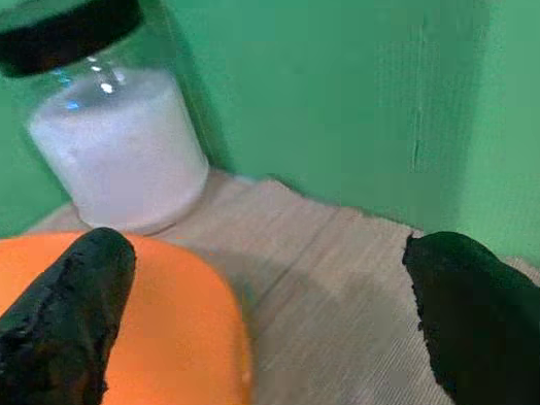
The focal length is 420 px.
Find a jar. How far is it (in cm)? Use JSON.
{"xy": [88, 70], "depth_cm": 24.1}
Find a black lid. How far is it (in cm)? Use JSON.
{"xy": [62, 26], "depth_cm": 22.2}
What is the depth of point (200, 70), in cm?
27.3
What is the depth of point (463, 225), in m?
0.21
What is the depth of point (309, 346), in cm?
21.4
